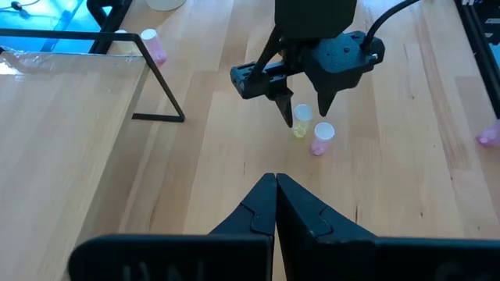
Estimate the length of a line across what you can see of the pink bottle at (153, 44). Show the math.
Physical size: about 6.5 cm
Edges: (146, 30), (163, 62)
Apparent size = sqrt((163 - 146)^2 + (62 - 30)^2) = 36 px
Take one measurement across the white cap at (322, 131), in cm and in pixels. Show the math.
Physical size: about 2.7 cm
Edges: (314, 131), (334, 131)
Apparent size = 334 - 314 = 20 px
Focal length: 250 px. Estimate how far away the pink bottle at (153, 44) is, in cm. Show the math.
Depth = focal length * physical size / apparent size = 250 * 6.5 / 36 = 45.1 cm
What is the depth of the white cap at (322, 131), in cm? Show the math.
Depth = focal length * physical size / apparent size = 250 * 2.7 / 20 = 33.8 cm
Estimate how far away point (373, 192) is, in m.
0.363
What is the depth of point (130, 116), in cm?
27.9
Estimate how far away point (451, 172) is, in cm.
37.0
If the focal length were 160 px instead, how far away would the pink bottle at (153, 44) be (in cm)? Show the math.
Depth = focal length * physical size / apparent size = 160 * 6.5 / 36 = 28.9 cm
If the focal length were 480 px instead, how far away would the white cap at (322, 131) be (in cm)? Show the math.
Depth = focal length * physical size / apparent size = 480 * 2.7 / 20 = 64.8 cm
